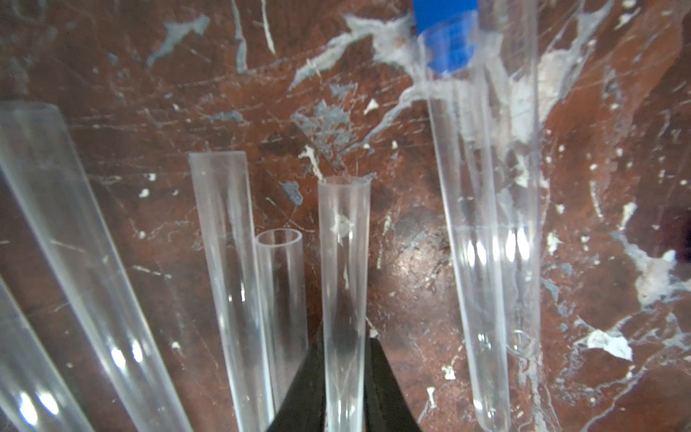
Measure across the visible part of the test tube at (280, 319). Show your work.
Actual size: about 1.6 cm
Edge pixels: (264, 321), (306, 318)
Size in pixels = sqrt((306 - 264)^2 + (321 - 318)^2) = 42 px
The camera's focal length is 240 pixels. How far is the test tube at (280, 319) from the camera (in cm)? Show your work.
Distance = focal length * actual size / size in pixels = 240 * 1.6 / 42 = 9.1 cm
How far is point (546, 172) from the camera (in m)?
0.09
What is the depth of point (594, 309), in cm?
10.3
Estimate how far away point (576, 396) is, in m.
0.12
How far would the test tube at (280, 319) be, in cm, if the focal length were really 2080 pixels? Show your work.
Distance = focal length * actual size / size in pixels = 2080 * 1.6 / 42 = 79.2 cm
